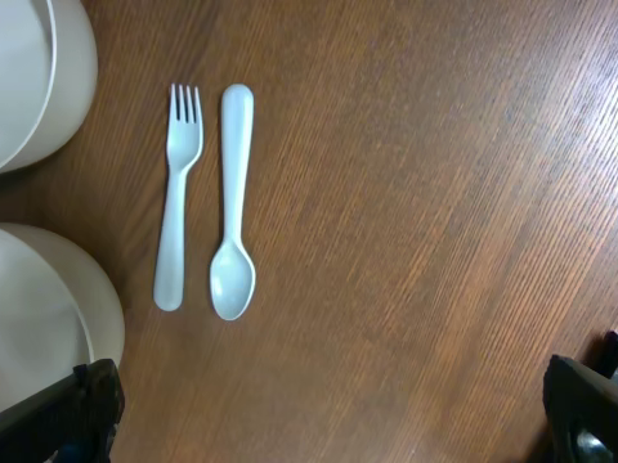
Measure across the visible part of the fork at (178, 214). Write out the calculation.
True size ≈ 16.2 cm
Edges: (170, 311), (189, 86)
Size in pixels = √((189 - 170)² + (311 - 86)²) = 226 px
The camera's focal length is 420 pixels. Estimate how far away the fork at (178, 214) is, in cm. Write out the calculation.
Distance from the camera = focal length · true size / size in pixels = 420 · 16.2 / 226 = 30.1 cm
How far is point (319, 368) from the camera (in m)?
0.307
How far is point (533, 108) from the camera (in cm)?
26.1
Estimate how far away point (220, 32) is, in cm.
27.9
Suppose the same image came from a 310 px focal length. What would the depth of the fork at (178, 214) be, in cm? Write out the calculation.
Distance from the camera = focal length · true size / size in pixels = 310 · 16.2 / 226 = 22.2 cm
